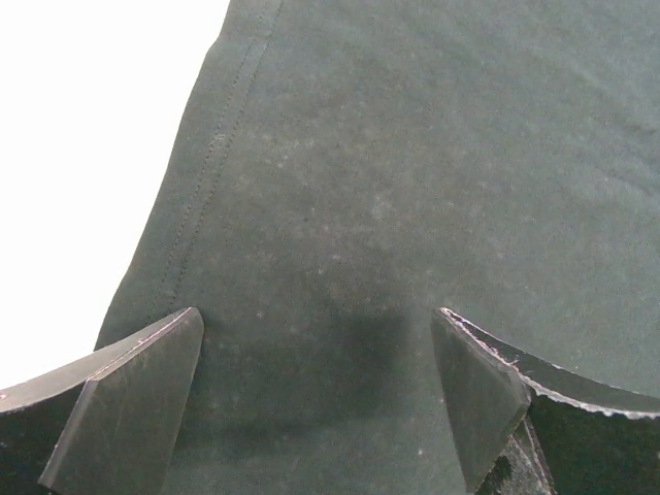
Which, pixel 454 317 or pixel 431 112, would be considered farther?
pixel 431 112

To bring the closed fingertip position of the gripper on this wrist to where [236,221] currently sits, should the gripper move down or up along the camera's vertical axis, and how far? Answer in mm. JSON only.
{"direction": "up", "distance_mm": 36}

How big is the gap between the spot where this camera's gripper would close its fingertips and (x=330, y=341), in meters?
0.02

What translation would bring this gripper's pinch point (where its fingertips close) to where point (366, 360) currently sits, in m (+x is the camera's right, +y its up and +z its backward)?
(0.020, -0.020, -0.013)

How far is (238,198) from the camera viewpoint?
0.15m

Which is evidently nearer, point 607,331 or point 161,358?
point 161,358

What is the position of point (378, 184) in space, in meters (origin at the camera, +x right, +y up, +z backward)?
(0.018, 0.028, -0.171)

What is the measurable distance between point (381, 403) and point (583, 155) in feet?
0.52

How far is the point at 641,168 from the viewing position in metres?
0.21

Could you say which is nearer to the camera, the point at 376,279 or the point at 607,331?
the point at 376,279

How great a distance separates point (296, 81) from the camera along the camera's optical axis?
165 millimetres

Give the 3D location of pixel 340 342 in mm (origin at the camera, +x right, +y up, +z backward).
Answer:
(2, -36, -159)

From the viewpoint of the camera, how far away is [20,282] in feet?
0.46

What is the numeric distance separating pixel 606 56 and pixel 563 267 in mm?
115

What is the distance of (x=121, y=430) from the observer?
3.56 inches

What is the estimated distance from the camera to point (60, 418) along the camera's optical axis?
7.0 cm

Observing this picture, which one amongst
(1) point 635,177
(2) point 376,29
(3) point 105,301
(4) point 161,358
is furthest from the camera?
(1) point 635,177

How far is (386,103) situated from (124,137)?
107 millimetres

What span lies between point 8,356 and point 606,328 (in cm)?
25.3

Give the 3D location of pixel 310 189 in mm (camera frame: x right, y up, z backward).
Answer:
(-10, 25, -161)

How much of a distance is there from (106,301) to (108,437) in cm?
7.1

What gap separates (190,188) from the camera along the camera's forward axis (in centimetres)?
15.1

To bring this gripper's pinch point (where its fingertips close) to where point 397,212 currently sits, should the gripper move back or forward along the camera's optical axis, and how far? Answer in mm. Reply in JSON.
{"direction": "forward", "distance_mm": 23}

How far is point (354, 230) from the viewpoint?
165 millimetres

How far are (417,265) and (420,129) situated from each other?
0.06m

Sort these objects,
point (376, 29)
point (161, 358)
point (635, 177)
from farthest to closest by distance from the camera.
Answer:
point (635, 177) > point (376, 29) > point (161, 358)

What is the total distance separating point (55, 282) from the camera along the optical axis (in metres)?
0.14
